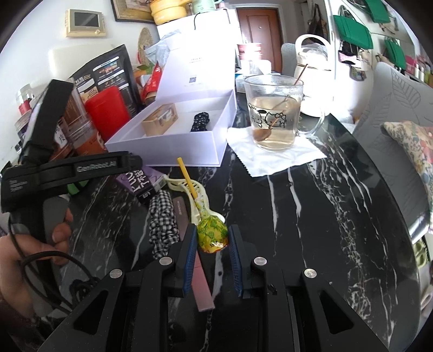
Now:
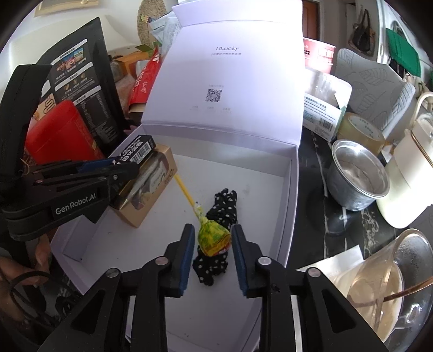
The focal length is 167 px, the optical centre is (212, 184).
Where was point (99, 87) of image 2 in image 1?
[127, 84]
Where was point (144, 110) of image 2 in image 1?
[156, 95]
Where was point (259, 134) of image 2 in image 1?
[215, 89]
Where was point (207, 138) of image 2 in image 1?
[192, 98]
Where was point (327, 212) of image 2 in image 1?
hidden
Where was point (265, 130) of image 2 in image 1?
[217, 87]
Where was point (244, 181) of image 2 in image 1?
[213, 113]
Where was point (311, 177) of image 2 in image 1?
hidden
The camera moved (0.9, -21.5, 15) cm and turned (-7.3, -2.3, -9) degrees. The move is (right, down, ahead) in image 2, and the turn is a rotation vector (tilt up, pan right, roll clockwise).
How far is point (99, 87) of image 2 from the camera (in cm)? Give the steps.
Same point in image 1: (127, 84)
Lens distortion: too large to triangulate
Estimated depth ≈ 19.8 cm
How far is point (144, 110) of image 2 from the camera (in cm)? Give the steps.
Same point in image 1: (156, 95)
Lens distortion: too large to triangulate
Estimated depth ≈ 22.5 cm
